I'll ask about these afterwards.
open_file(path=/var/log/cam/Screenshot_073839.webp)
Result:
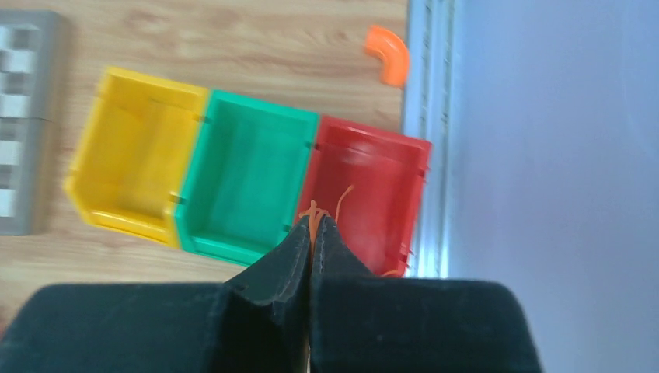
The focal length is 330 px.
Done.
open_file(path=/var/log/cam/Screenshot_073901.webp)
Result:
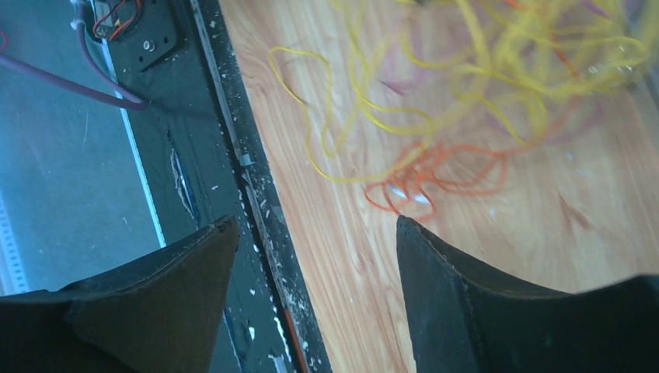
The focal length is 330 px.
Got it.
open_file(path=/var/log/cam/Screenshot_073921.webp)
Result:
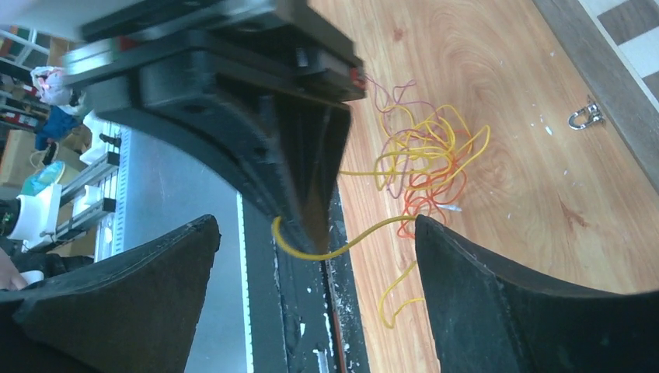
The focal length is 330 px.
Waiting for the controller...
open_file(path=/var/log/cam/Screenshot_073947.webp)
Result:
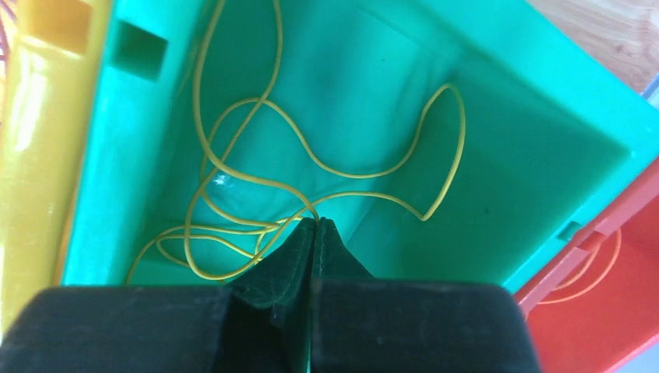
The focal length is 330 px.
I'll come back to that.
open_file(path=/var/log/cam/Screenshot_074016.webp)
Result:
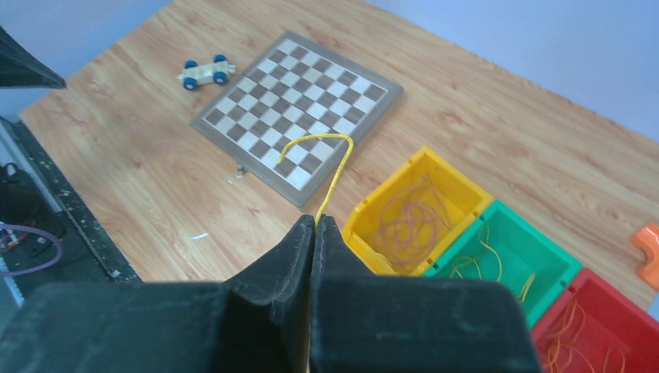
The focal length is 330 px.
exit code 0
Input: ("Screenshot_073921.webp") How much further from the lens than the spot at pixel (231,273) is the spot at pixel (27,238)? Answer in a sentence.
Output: The spot at pixel (27,238) is farther by 0.355 m.
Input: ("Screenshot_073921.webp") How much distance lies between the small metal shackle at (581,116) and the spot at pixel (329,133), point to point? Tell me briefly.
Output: Estimated: 0.229 m.
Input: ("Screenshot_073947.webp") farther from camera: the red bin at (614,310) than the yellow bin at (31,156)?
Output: yes
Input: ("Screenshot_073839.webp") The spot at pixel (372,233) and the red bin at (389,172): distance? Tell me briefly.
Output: Around 0.079 m.
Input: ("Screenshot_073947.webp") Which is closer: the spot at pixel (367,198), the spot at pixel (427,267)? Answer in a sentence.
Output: Pretty sure it's the spot at pixel (427,267).
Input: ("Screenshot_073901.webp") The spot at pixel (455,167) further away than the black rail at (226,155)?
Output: no
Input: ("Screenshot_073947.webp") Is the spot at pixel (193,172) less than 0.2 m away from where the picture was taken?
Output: yes
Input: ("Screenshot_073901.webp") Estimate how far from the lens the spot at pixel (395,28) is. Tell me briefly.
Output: 0.232 m, roughly.
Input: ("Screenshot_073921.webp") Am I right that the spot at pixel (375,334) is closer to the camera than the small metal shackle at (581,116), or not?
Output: no
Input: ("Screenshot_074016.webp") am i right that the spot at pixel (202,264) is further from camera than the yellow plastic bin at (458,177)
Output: yes
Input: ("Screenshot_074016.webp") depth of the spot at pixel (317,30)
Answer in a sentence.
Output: I'd estimate 0.719 m.
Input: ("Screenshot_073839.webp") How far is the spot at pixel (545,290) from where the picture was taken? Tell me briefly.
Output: Roughly 0.252 m from the viewpoint.
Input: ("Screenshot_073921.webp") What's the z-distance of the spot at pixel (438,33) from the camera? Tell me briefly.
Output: 0.358 m, roughly.
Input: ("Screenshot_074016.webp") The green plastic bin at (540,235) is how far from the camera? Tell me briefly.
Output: 0.406 m.
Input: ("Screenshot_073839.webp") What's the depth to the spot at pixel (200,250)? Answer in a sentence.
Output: That's 0.378 m.
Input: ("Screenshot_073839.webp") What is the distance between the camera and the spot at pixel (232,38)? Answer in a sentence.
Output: Its depth is about 0.446 m.
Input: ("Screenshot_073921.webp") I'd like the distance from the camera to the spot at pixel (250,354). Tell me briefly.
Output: Around 0.405 m.
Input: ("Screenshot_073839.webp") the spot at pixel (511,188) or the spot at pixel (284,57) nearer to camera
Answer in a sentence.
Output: I'd say the spot at pixel (511,188).
